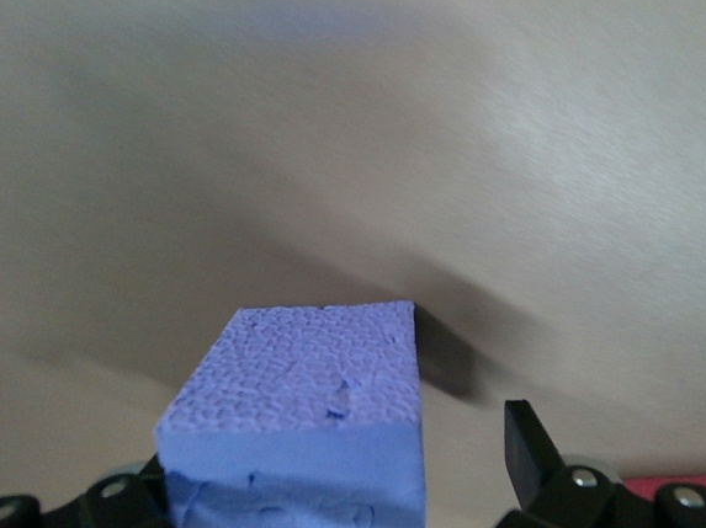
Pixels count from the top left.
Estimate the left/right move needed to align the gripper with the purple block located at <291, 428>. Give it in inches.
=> left: 0.5 in
